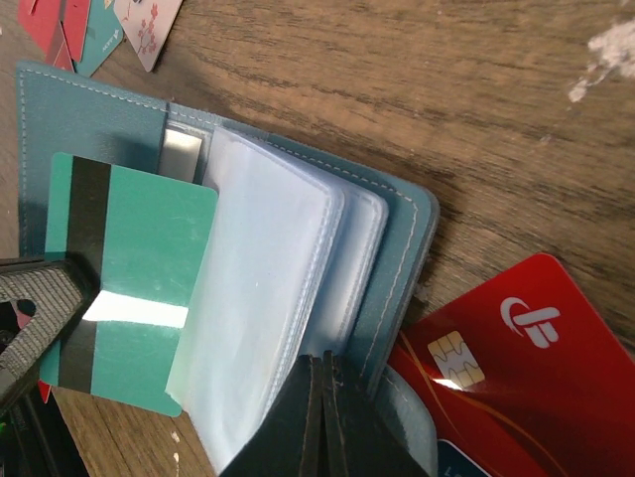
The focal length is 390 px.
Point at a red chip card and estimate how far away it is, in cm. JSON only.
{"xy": [521, 375], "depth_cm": 7.3}
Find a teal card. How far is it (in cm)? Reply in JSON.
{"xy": [140, 226], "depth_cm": 12.2}
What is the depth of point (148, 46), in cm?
16.3
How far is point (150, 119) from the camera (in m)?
0.130
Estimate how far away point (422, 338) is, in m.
0.087
